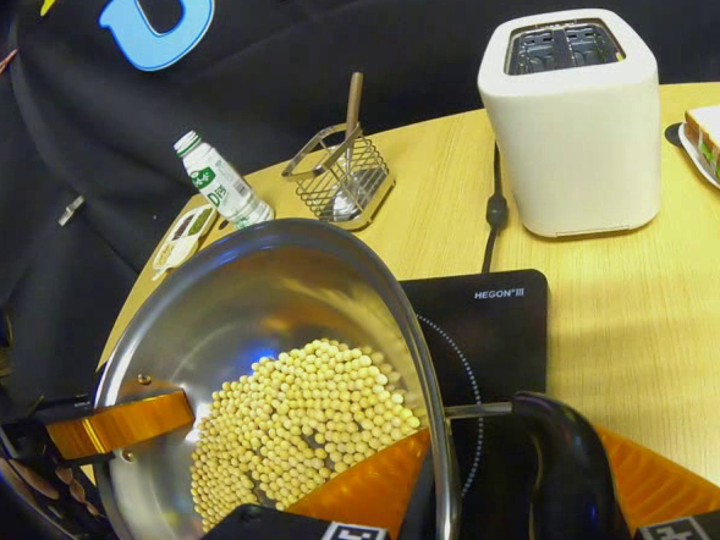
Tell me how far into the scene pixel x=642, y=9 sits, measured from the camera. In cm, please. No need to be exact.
Close to 40 cm.

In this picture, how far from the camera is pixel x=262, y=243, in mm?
I'd estimate 235 mm.

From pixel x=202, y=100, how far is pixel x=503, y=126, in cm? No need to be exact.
Looks like 79 cm.

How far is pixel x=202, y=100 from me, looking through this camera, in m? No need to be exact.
Estimated at 0.78 m.

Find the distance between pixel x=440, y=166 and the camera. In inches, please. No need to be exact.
It's 19 in away.

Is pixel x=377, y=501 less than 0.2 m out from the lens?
Yes.

